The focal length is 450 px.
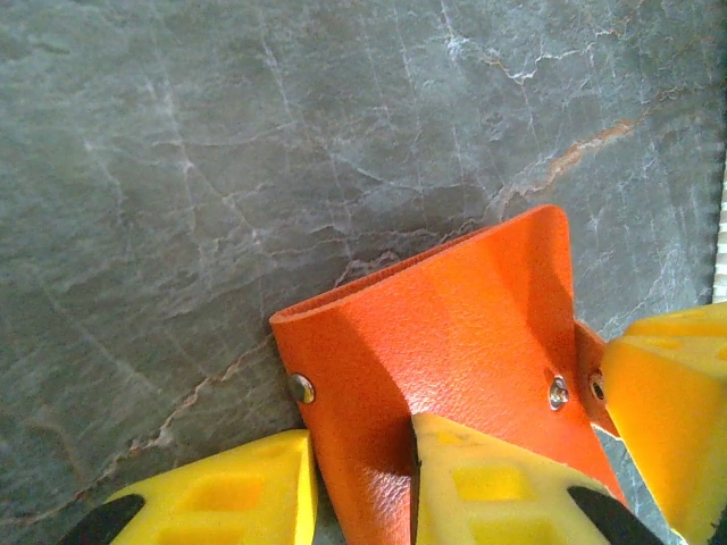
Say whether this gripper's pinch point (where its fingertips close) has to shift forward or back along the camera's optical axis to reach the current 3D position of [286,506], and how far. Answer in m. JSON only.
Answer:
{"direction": "back", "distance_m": 0.029}

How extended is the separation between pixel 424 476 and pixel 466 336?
0.04m

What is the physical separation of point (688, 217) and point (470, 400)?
15.6cm

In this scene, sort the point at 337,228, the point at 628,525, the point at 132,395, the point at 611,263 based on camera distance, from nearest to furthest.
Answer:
the point at 628,525 → the point at 132,395 → the point at 337,228 → the point at 611,263

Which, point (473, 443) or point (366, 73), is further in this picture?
point (366, 73)

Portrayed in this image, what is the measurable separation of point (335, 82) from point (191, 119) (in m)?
0.03

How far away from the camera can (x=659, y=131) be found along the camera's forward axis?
0.17 meters

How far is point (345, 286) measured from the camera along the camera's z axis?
0.308 feet

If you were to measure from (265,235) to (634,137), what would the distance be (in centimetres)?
14.7

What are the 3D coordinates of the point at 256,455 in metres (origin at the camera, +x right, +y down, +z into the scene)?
(-0.017, 0.030, 0.074)

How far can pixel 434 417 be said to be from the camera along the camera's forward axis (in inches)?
3.44

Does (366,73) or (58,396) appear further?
(366,73)

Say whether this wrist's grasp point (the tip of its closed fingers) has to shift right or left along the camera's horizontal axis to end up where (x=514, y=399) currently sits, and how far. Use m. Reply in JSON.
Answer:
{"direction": "right", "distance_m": 0.037}

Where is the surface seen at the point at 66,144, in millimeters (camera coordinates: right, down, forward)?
(-45, -20, 68)

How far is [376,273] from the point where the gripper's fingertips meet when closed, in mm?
35

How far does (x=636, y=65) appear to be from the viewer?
0.16 metres

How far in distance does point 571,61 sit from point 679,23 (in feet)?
0.26

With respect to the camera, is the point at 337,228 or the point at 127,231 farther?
the point at 337,228

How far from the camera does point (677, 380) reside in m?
0.08

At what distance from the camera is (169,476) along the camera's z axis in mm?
68

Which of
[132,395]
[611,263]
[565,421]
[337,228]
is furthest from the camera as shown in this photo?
[611,263]

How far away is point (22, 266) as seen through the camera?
0.07 meters

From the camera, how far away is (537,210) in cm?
10.7

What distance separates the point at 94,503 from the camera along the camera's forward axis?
7.2 cm

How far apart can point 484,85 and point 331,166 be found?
0.175 ft

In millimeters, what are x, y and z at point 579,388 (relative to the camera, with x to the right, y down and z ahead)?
(60, 31, 120)

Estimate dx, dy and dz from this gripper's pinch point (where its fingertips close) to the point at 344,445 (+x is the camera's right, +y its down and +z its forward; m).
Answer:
(-0.004, -0.002, -0.008)
